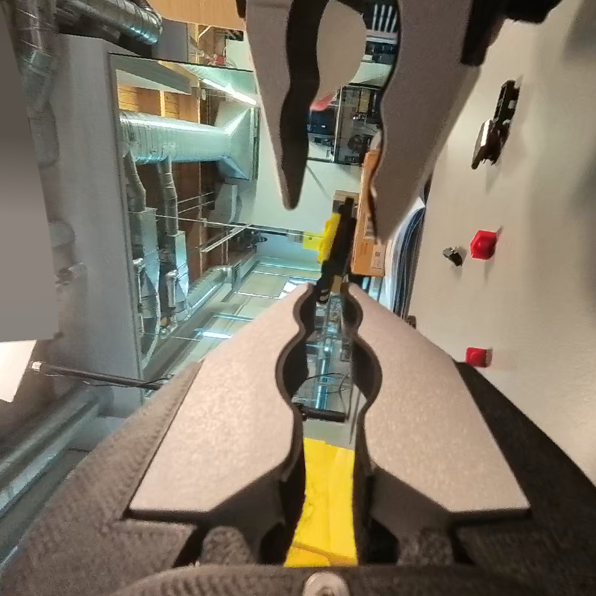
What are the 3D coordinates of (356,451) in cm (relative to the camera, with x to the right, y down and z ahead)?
(1.2, 3.0, 7.5)

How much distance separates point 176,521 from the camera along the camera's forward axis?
6.2cm

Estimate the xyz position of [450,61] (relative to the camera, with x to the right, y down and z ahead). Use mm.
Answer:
(42, -63, 110)

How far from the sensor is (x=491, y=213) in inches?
7.11

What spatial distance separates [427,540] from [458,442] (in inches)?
0.84

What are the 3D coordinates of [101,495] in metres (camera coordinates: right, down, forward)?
(-0.032, 0.033, 0.067)

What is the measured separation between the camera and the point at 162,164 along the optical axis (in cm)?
460.2

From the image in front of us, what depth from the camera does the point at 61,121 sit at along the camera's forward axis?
291.7 cm

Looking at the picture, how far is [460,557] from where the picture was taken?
56 mm

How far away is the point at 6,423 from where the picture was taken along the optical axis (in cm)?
296.6

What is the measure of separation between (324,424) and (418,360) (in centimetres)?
384.1

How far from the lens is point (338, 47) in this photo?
0.534 feet

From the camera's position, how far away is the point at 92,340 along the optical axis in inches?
138.07

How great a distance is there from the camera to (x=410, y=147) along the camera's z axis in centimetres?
12.6
